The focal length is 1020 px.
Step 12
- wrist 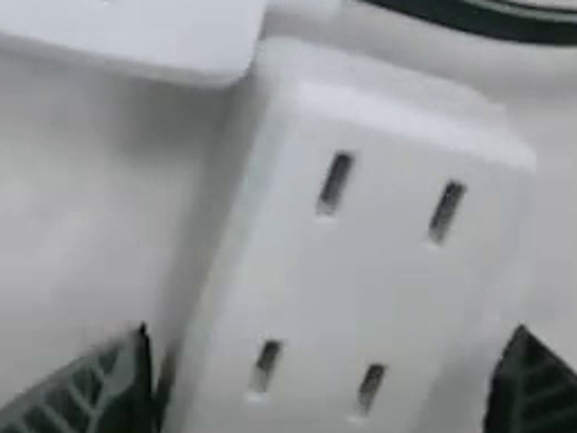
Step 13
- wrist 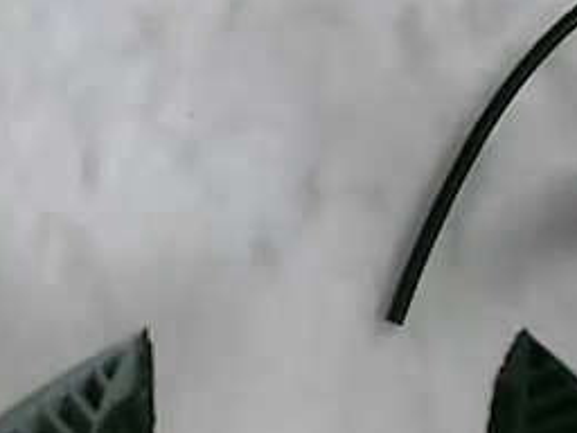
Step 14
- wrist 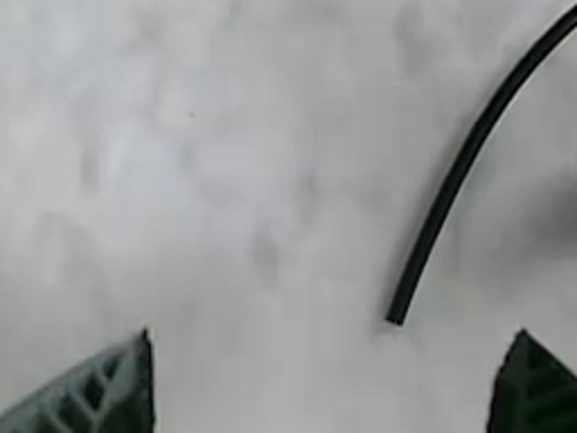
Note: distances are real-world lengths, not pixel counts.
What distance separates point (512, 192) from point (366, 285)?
31 millimetres
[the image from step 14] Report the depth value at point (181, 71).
191 millimetres
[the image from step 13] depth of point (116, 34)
192 millimetres
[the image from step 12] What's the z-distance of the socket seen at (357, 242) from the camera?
96 millimetres
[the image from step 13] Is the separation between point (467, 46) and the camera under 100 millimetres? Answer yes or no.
No
